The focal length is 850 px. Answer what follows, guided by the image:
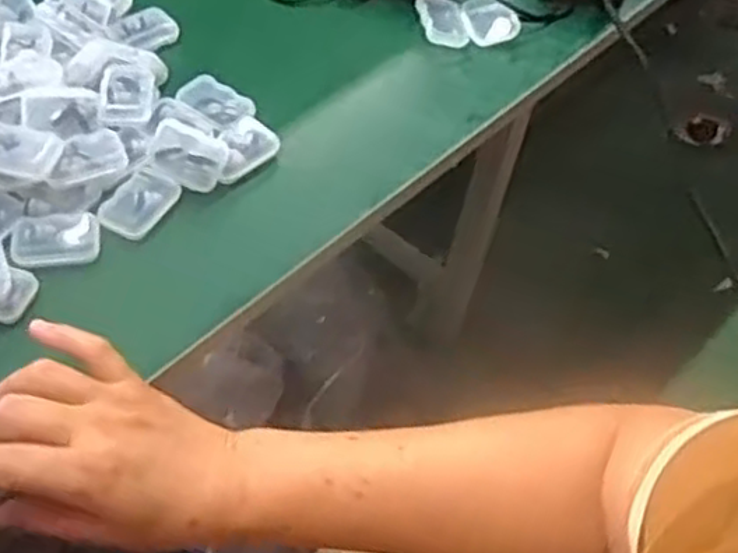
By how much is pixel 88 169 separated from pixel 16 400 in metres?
0.19

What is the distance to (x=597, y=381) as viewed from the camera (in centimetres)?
147.0

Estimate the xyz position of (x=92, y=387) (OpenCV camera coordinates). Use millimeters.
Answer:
(-146, 59, 433)

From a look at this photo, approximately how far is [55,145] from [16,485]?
237mm

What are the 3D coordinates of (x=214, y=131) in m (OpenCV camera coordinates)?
(-0.111, -0.103, 0.606)

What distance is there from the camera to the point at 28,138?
1.761 feet

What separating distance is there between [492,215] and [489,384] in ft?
0.95

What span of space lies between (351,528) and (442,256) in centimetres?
100.5

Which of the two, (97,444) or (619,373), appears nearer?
(97,444)

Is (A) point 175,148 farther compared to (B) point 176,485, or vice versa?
(A) point 175,148

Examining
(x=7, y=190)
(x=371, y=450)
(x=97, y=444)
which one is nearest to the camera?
(x=97, y=444)

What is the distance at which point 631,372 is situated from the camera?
4.855ft

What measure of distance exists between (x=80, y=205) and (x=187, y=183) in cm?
7.4

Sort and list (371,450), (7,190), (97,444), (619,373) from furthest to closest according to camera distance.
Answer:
1. (619,373)
2. (7,190)
3. (371,450)
4. (97,444)

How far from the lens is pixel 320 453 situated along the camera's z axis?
1.504ft

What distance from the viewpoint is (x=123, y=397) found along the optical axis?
438 mm

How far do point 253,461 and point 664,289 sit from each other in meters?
1.23

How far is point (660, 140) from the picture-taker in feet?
5.53

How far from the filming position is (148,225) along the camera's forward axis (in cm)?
55.5

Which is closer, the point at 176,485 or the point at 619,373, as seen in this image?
the point at 176,485

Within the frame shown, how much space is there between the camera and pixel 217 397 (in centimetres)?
109.3

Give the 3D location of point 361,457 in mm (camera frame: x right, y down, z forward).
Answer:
(-5, 98, 456)

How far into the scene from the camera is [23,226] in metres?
0.53
